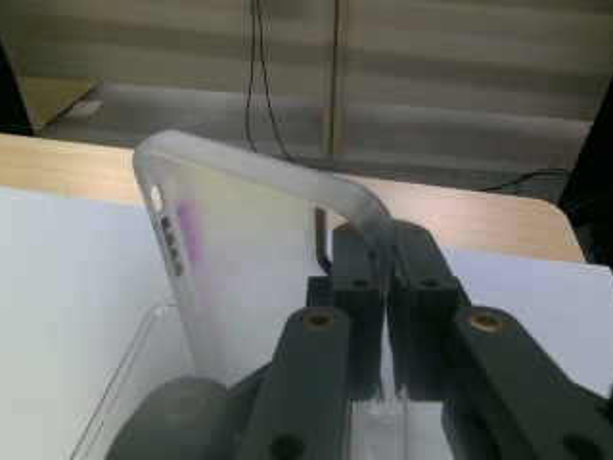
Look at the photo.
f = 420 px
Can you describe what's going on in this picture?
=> A dark gripper is holding a frosted, translucent phone case by its edge above a table with a white surface and a wooden edge. A clear plastic item lies on the table underneath. Behind the table are beige panels and some black cables hanging down to the floor.
How much deeper does the spot at pixel column 14, row 94 sit in the image than the spot at pixel column 60, row 359, in mm?
=> ~960mm
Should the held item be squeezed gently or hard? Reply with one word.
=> Gently
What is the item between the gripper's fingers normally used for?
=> Protecting a phone
The spot at pixel column 418, row 22 vs the spot at pixel column 332, row 92, which is nearer the lens?
=> the spot at pixel column 418, row 22
Camera distance of the phone case located at column 251, row 238, in mm?
=> ~112mm
Measure how much further back the spot at pixel column 299, row 125 is relative to the spot at pixel column 152, row 332. Give it in mm.
=> ~1306mm
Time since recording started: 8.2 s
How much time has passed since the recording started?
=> 8.2 seconds have passed since the recording started.
